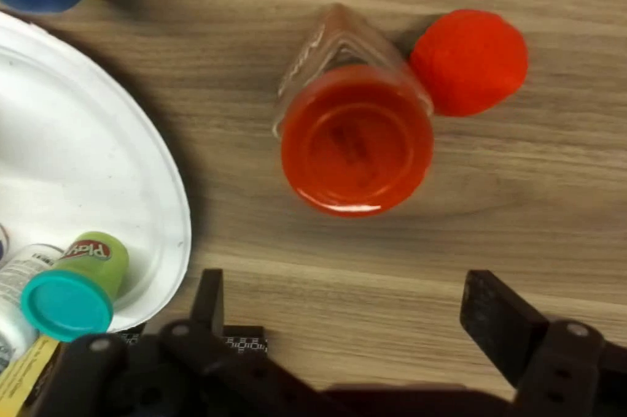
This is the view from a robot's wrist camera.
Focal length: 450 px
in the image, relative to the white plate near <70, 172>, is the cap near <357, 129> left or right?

right

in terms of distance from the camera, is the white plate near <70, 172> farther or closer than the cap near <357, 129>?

farther

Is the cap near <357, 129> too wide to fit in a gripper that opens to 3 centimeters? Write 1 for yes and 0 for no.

1

